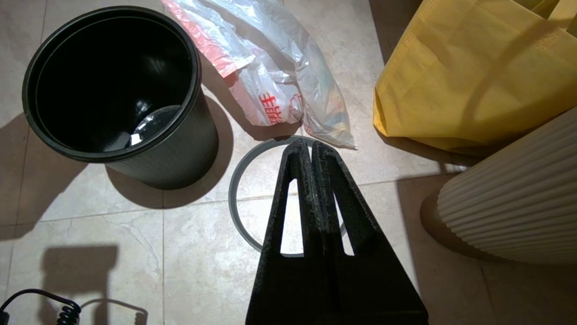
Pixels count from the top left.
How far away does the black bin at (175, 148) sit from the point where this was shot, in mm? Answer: About 508mm.
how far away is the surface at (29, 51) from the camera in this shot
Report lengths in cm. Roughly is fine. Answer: 80cm from the camera.
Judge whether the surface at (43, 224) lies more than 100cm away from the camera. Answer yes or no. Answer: No
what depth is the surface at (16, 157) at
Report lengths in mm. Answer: The camera is 714mm from the surface at (16, 157).
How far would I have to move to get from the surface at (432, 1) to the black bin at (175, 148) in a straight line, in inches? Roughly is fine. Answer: Somewhere around 17in.
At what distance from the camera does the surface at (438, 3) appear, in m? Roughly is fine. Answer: It's roughly 0.46m from the lens.
